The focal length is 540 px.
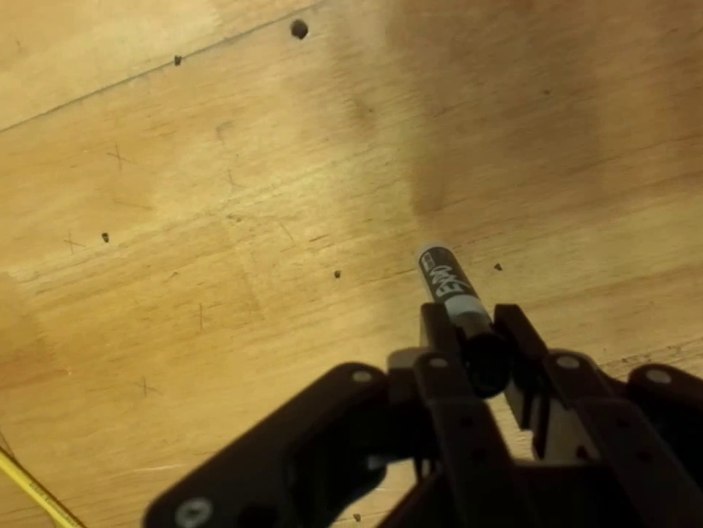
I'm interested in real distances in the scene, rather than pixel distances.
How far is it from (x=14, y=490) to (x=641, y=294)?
0.440 m

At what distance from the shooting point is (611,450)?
88 mm

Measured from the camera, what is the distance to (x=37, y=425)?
378mm

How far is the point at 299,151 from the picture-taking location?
11.76 inches

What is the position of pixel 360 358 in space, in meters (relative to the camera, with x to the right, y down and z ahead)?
(0.006, 0.057, 0.326)

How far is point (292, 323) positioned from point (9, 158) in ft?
0.633

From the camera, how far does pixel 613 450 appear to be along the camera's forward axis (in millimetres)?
88

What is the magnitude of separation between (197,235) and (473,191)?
162mm

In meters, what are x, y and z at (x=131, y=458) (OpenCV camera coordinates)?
(-0.150, 0.133, 0.373)

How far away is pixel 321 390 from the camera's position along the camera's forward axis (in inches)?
4.55

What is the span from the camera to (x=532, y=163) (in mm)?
281

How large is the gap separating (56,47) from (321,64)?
0.149 metres

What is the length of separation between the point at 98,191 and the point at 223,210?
0.251ft

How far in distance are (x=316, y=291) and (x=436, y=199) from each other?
0.089 metres

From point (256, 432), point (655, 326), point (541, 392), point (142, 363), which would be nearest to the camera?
point (256, 432)

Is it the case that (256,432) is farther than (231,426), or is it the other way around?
(231,426)

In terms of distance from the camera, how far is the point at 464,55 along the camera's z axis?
0.272 m

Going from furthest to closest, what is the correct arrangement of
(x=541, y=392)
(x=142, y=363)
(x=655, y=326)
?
(x=142, y=363) > (x=655, y=326) > (x=541, y=392)

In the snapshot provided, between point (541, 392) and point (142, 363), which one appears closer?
point (541, 392)

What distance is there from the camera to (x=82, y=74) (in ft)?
1.006

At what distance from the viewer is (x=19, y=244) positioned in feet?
1.121

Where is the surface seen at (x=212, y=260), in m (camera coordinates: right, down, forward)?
(-0.082, -0.002, 0.324)

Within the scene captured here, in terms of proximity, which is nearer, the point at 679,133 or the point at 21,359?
the point at 679,133
